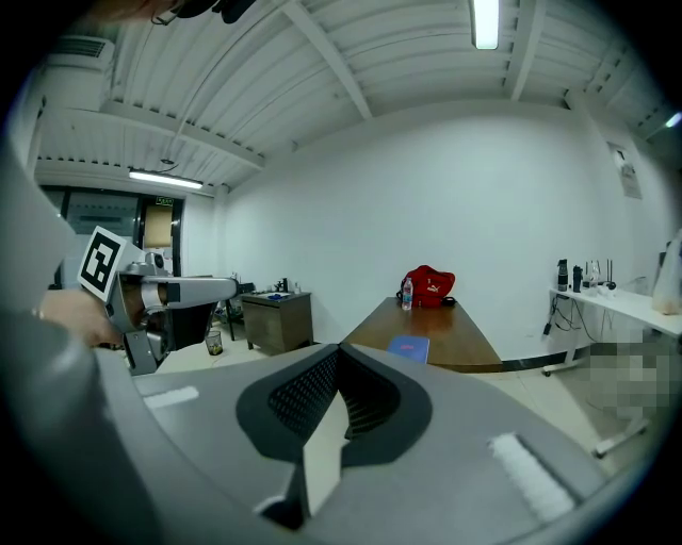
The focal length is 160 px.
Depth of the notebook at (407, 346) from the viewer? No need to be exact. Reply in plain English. 2 ft or so.
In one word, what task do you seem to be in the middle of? Unclear
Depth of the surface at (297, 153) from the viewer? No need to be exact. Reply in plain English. Close to 6 ft.
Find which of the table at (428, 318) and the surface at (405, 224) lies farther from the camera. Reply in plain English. Probably the surface at (405, 224).
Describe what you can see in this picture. A fisheye view past a gripper's dark jaws shows a white-walled room with a wooden table holding a red bag, a plastic bottle and a blue book-like item, a white desk on the right, and another handheld gripper device with a black-and-white marker on the left.
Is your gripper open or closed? Its jaws look closed or nearly closed at the tips.
